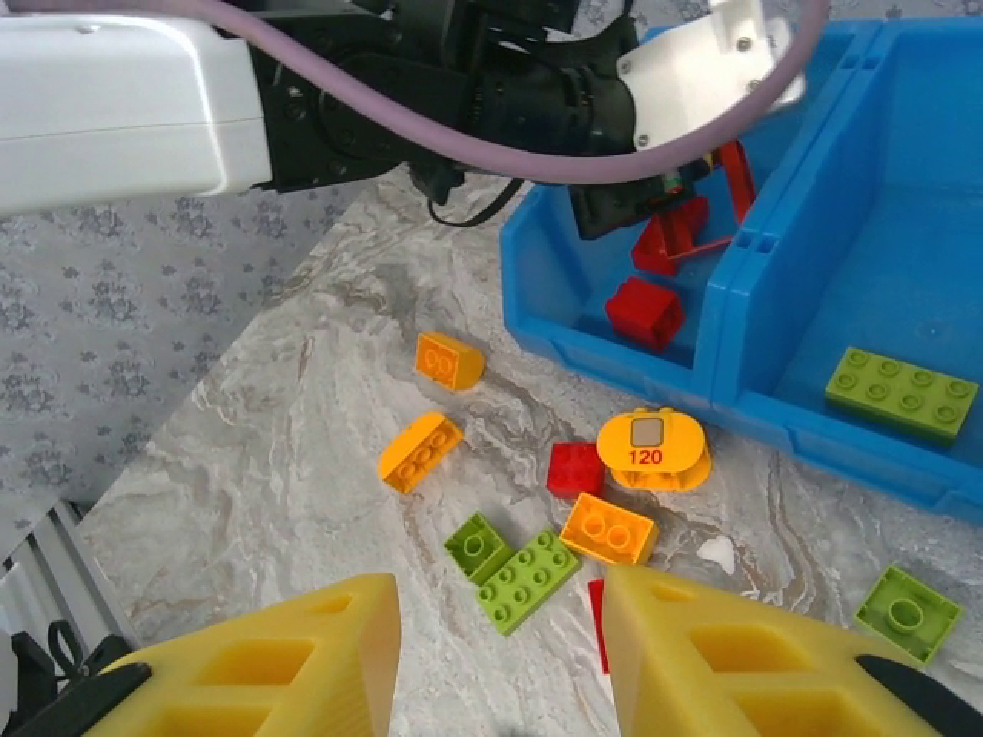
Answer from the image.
How far into the scene is the orange plastic brick at <602, 530>, counting from the camera (inches)?
=> 13.7 in or so.
Do I correct left or right to get aligned with the blue tray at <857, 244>?
=> Going by the photo, right.
From fingertips to the orange lego at <432, 436>, what's the distance (inches)?
=> That's about 13.5 in.
Relative to where the hand is now, is the orange plastic brick at <602, 530> left or right?
=> The orange plastic brick at <602, 530>? right.
what's the forward distance to the blue tray from the fingertips along the tool axis
Use inches.
=> Estimated 12.7 in.
